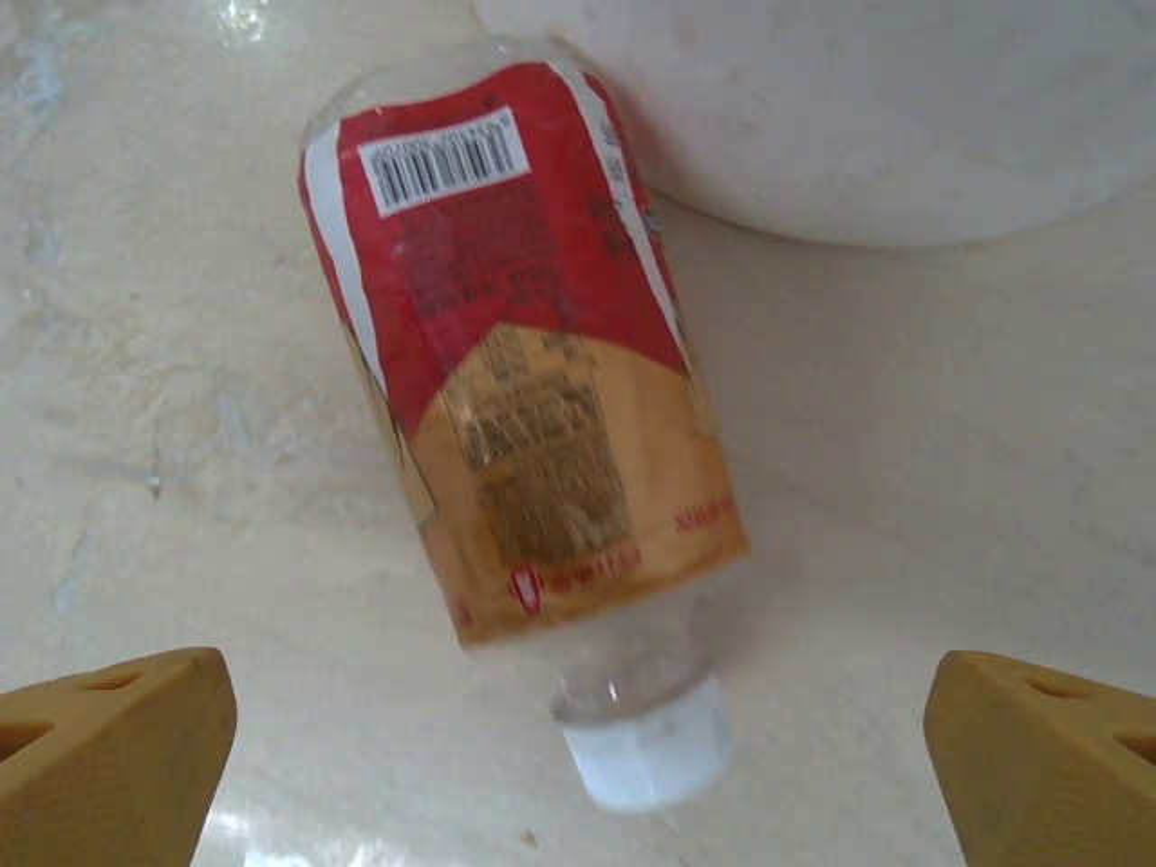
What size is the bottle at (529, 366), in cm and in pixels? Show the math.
Actual span ≈ 13.3 cm
Opposite edges: (427, 58), (675, 803)
Span in the image = √((675 − 427)² + (803 − 58)²) = 785 px
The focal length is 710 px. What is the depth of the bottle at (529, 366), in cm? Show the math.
Distance from the camera = focal length × actual span ÷ span in the image = 710 × 13.3 ÷ 785 = 12.0 cm
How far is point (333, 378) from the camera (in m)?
0.17
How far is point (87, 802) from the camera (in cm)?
6.9
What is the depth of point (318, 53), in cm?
18.1
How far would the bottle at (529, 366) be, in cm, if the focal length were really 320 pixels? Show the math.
Distance from the camera = focal length × actual span ÷ span in the image = 320 × 13.3 ÷ 785 = 5.4 cm
